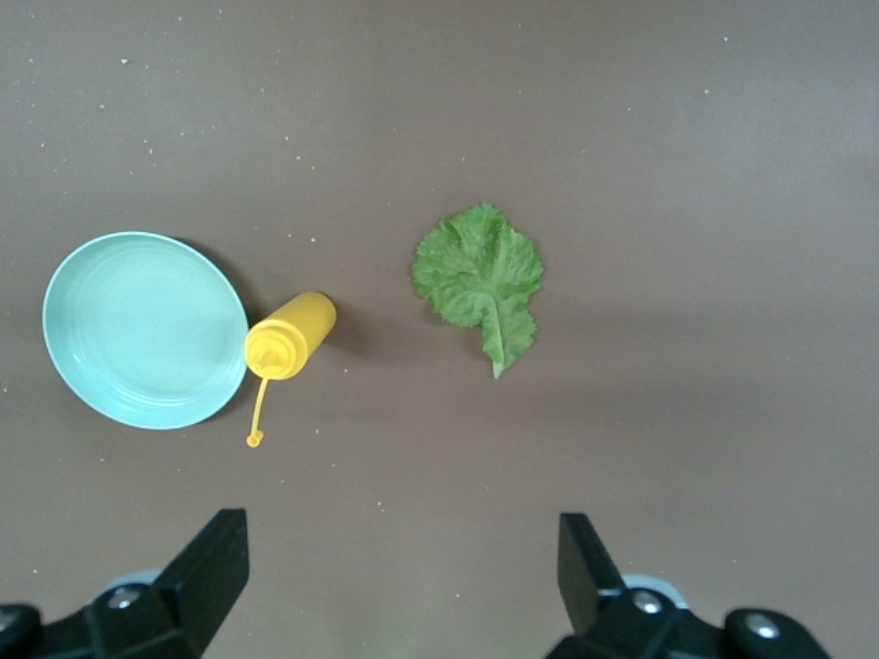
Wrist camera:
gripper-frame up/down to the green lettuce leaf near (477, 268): Up 0.080 m
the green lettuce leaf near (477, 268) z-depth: 0.518 m
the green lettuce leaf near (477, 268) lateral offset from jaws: Right 0.047 m
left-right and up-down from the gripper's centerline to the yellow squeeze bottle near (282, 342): Left 0.104 m and up 0.026 m
